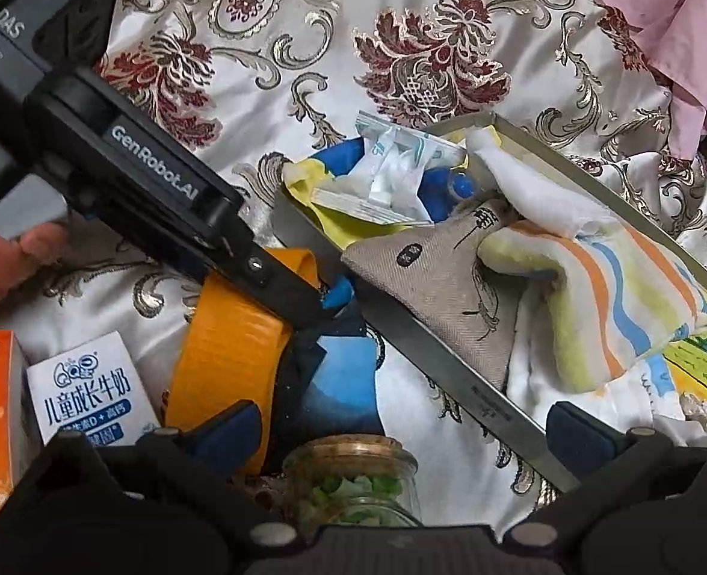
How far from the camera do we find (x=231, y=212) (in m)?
0.139

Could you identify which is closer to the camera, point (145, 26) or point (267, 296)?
point (267, 296)

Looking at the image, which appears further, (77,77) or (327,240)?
(327,240)

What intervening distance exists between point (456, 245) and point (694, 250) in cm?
30.0

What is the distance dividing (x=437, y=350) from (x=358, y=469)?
73mm

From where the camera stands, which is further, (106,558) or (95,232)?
(95,232)

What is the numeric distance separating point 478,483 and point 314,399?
0.090 meters

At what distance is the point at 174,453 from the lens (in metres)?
0.081

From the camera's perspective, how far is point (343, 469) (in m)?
0.158

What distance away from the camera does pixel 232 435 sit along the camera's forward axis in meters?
0.112

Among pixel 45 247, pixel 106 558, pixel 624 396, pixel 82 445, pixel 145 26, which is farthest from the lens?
pixel 145 26

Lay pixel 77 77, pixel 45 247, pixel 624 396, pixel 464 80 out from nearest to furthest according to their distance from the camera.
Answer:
pixel 77 77, pixel 45 247, pixel 624 396, pixel 464 80

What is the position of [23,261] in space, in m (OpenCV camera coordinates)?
(-0.126, -0.011, 0.135)

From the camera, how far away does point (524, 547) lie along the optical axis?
0.050 m

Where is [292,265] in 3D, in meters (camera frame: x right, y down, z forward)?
(-0.027, -0.010, 0.200)

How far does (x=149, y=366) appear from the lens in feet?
0.624

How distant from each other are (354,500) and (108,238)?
0.189 meters

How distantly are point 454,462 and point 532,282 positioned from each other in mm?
108

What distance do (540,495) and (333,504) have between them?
4.51 inches

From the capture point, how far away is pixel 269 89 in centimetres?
36.2

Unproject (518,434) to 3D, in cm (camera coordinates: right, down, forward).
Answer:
(7.7, 7.0, 19.3)

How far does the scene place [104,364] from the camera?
17.2cm

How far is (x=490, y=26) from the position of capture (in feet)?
1.314
